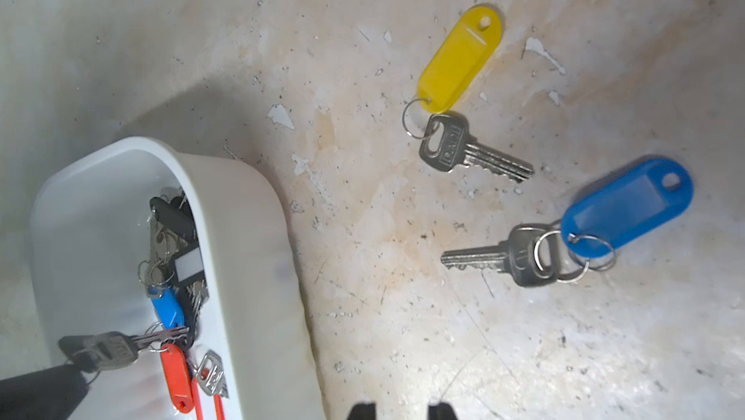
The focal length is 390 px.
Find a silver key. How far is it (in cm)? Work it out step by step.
Location: (506, 257)
Endpoints: (441, 255), (559, 255)
Size in pixels = 559 - 441 = 118 px
Real size ≈ 5.1 cm
Depth = focal length · real size / size in pixels = 390 · 5.1 / 118 = 16.9 cm
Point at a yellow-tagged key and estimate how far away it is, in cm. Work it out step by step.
Location: (471, 41)
Endpoints: (441, 46), (477, 72)
Size in pixels = √((477 - 441)² + (72 - 46)²) = 44 px
Real size ≈ 2.0 cm
Depth = focal length · real size / size in pixels = 390 · 2.0 / 44 = 17.7 cm
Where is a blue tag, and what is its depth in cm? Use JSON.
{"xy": [624, 210], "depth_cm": 14.9}
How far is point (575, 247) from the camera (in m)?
0.156
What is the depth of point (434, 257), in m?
0.190
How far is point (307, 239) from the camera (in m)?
0.224
